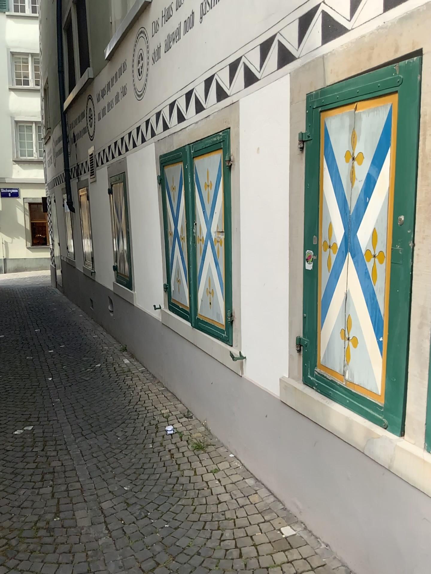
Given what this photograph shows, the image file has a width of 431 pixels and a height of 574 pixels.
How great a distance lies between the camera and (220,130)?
11.0ft

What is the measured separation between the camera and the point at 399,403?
6.59ft

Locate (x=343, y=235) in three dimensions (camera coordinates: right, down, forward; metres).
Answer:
(0.60, -0.21, 2.23)

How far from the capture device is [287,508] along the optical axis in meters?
2.79

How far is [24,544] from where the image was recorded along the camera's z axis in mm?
2551

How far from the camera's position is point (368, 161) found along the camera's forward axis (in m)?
2.05

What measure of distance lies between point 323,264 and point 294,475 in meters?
1.27

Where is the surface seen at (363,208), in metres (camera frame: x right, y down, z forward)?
(0.66, -0.32, 2.10)

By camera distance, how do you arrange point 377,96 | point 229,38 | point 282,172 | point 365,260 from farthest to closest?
1. point 229,38
2. point 282,172
3. point 365,260
4. point 377,96

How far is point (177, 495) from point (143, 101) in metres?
3.82

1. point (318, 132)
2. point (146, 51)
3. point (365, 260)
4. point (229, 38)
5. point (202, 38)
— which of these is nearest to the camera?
point (365, 260)

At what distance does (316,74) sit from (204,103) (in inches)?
53.2

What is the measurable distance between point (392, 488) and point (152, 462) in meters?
1.88

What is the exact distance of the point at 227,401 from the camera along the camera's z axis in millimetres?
3633

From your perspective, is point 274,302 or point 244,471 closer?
point 274,302

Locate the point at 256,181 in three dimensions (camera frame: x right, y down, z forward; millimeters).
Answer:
(255, -613, 2951)

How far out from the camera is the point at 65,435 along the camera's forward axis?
12.8 ft

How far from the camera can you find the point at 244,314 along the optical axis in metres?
3.28

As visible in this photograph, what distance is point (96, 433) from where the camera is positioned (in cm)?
392

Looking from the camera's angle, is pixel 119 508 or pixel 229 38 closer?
pixel 119 508

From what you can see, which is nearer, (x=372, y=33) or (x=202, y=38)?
(x=372, y=33)

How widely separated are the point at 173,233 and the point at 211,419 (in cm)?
169

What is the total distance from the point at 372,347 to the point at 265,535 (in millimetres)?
1214
